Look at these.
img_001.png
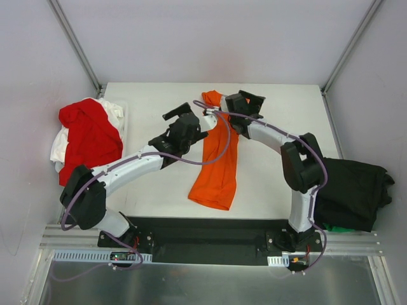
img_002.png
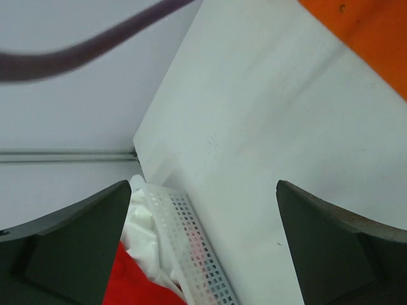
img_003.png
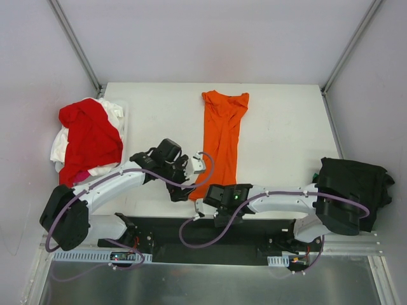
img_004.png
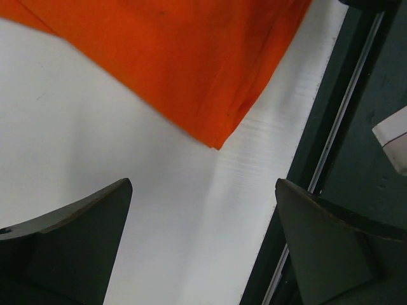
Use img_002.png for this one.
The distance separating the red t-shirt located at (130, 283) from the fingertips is 29.1cm.
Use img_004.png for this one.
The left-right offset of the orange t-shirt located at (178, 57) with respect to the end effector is 1.7cm to the left.
